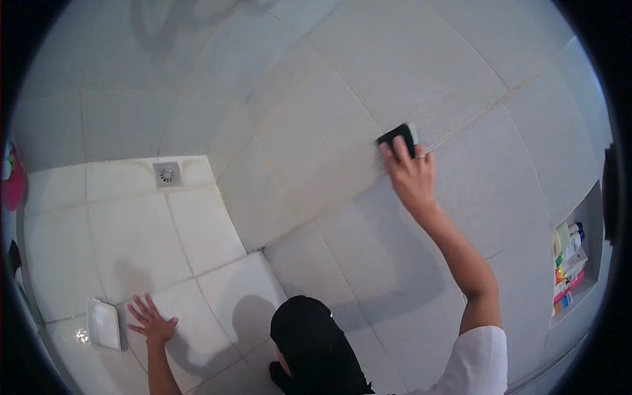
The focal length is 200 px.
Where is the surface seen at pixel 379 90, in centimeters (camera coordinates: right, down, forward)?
(14.7, -22.1, 36.9)

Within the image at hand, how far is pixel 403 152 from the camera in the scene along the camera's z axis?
1.052 ft

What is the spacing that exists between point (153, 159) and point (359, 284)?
2.736ft

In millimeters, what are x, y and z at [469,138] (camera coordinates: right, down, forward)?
(352, -123, 330)

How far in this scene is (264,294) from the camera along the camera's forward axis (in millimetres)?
647

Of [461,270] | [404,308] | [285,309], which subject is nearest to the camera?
[461,270]

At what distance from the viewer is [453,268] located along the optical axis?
0.910 ft

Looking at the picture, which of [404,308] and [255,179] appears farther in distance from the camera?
[255,179]

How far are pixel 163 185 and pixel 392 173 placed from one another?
0.695 metres

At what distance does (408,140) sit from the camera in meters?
0.333

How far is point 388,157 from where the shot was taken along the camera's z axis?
0.359m

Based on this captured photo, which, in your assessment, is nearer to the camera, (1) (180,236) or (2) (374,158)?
(2) (374,158)

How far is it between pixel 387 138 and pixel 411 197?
0.125 meters

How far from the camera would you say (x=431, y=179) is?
309 millimetres

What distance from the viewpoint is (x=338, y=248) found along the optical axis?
1.854 ft

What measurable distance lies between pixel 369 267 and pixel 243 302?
16.62 inches

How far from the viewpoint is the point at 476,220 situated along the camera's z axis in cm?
34.4

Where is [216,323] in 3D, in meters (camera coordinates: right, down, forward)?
(-0.283, 0.388, 0.466)

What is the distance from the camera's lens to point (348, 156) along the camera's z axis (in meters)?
0.437

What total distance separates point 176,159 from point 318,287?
701mm

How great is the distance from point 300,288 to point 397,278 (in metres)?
0.346

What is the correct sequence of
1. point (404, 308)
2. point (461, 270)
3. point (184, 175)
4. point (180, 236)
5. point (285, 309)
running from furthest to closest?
point (184, 175)
point (180, 236)
point (404, 308)
point (285, 309)
point (461, 270)

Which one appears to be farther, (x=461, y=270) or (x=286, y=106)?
(x=286, y=106)
